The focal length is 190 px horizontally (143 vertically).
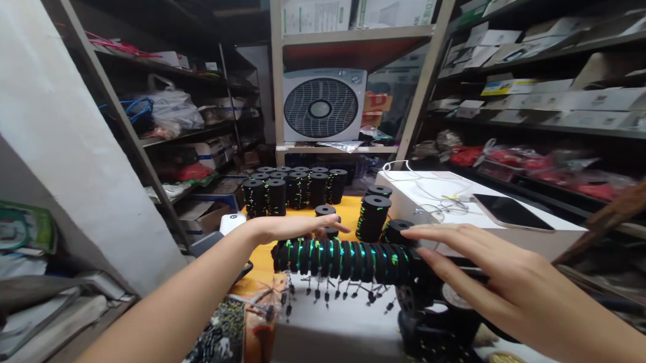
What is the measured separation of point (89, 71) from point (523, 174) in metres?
2.053

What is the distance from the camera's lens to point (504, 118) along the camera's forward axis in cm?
136.6

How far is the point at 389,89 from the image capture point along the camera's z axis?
2864 millimetres

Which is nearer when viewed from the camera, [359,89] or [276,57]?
[276,57]

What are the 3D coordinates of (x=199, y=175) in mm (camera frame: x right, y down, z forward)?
(-790, -47, 1103)

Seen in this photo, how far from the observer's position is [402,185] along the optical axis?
1.924 ft

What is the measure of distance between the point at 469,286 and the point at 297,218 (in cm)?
17.1

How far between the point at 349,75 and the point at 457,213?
645 millimetres

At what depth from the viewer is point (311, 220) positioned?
0.263 meters

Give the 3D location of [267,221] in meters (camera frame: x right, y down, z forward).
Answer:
(-0.072, 0.067, 0.241)

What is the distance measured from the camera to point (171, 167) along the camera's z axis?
1002mm

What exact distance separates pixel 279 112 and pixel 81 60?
2.027ft

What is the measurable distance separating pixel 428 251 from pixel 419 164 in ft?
6.713

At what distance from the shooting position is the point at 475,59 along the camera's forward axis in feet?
4.663

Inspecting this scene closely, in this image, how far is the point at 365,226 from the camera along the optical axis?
0.488m

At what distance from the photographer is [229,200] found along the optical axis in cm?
127.5

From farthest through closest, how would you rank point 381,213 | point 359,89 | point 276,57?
point 359,89 > point 276,57 > point 381,213

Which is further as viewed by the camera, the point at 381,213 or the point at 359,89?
the point at 359,89

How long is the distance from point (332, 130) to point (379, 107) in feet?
0.992

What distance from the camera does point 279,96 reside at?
60.0 centimetres

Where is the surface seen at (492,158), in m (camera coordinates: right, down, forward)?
(1.034, -0.200, 1.443)

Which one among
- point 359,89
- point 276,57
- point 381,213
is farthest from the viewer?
point 359,89
